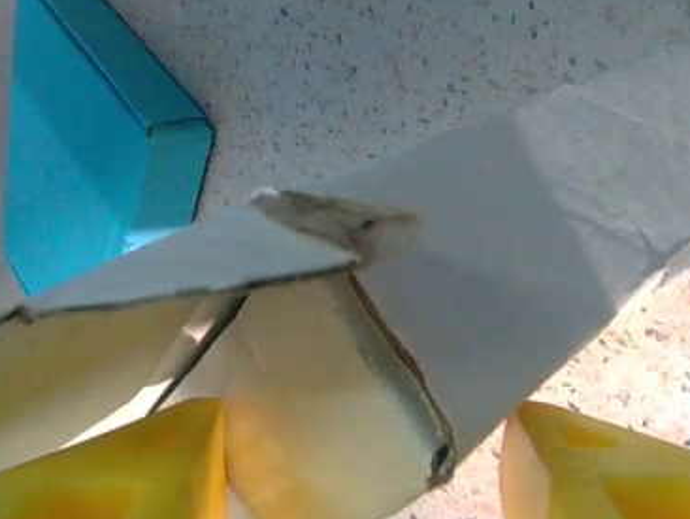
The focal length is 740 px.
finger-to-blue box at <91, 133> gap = 27 centimeters
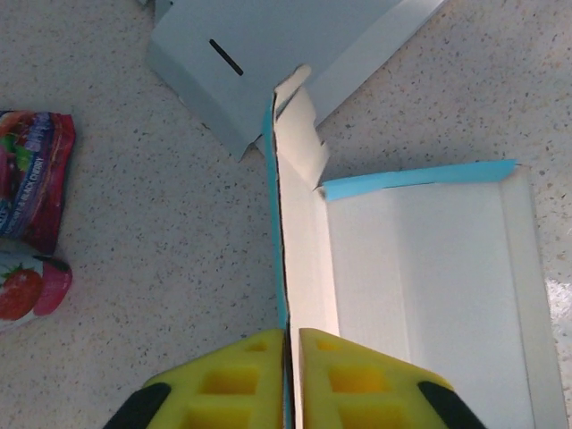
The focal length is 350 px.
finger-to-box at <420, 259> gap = 20 centimeters
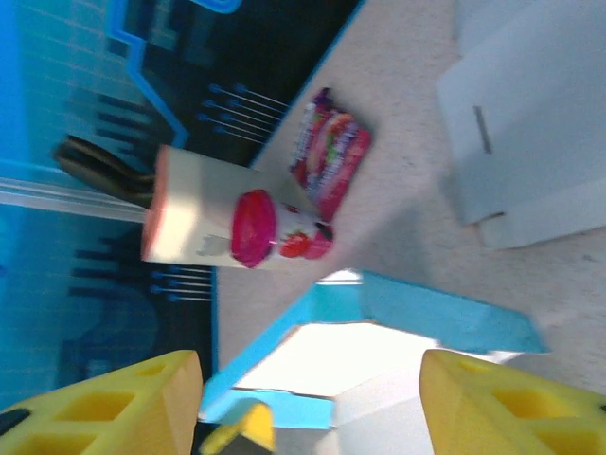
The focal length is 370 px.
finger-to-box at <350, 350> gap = 21 centimeters
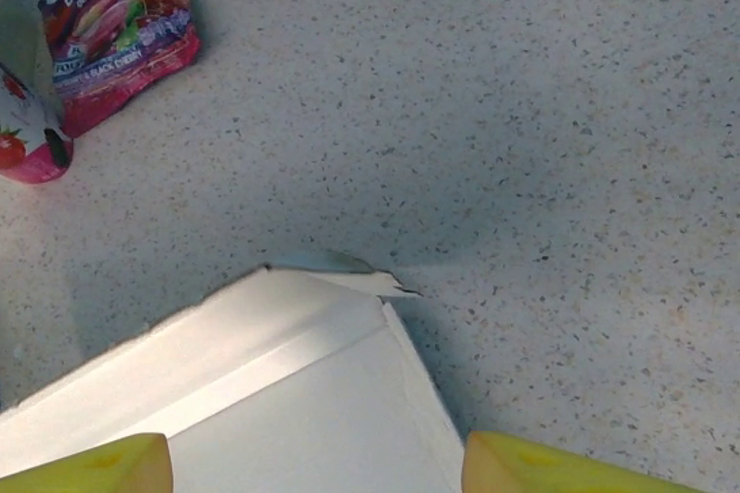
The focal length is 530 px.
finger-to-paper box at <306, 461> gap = 19 centimeters
